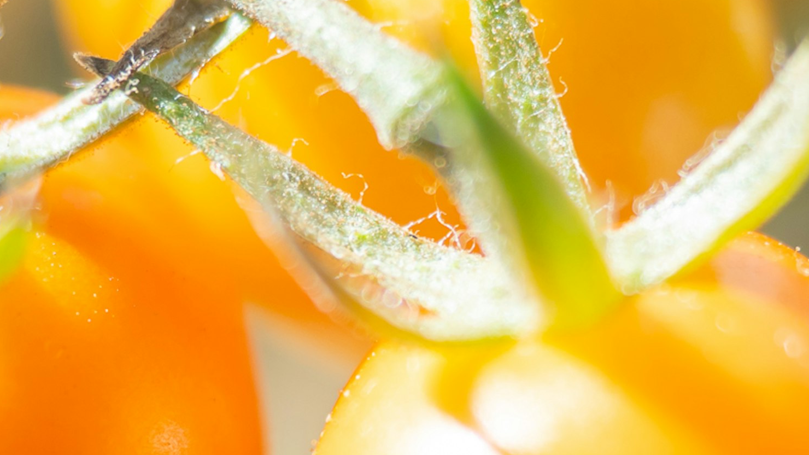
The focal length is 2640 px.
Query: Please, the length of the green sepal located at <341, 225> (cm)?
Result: Lengthwise, the green sepal located at <341, 225> comes in at around 1.9cm.
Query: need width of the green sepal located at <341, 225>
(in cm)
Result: The green sepal located at <341, 225> is approximately 0.3cm in width.
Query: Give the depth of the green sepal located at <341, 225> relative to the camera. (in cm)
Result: In this image, the depth of the green sepal located at <341, 225> is roughly 9.9cm.
